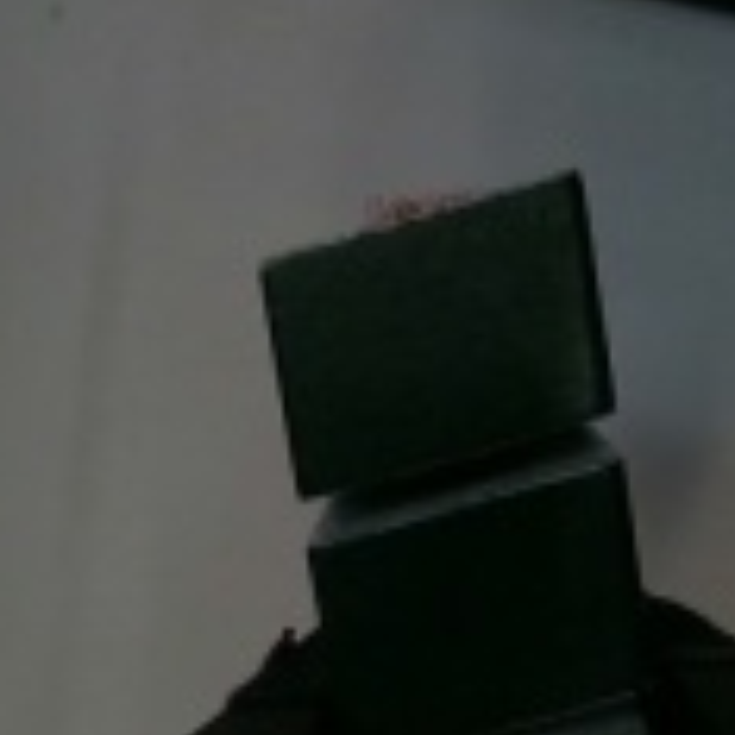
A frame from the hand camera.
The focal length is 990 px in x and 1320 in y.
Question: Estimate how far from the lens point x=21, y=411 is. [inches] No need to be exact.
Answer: 10 in

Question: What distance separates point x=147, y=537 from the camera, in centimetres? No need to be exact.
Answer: 25 cm

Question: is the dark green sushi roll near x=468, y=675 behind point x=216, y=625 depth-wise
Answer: no

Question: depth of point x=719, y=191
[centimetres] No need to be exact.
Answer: 20 cm

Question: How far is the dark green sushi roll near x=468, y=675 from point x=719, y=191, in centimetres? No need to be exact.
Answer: 13 cm

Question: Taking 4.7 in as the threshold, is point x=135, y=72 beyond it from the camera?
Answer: yes

